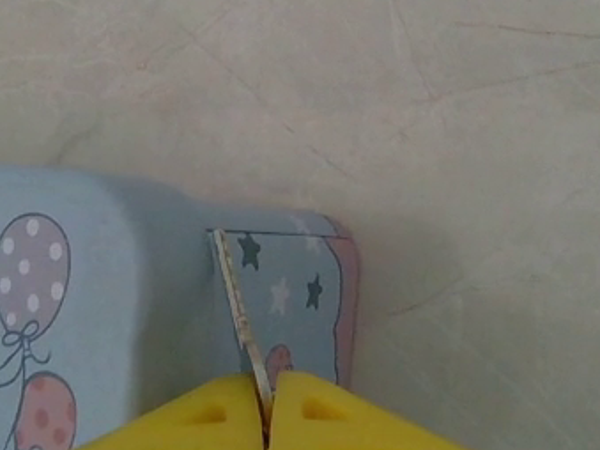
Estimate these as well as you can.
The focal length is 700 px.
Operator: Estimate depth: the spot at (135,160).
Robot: That's 18.4 centimeters.
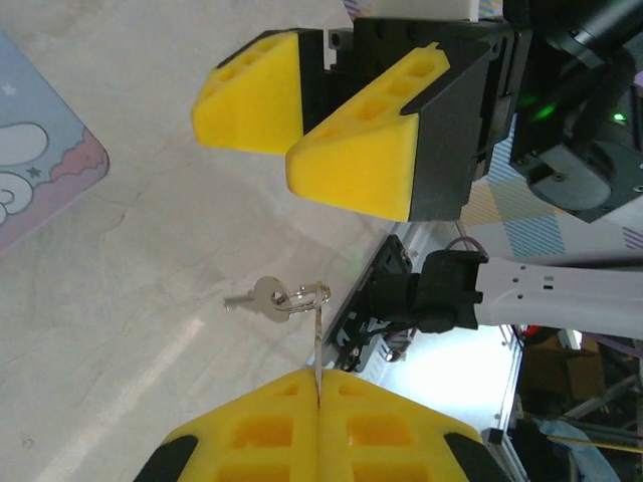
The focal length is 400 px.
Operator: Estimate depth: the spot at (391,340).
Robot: That's 55.1 centimeters.
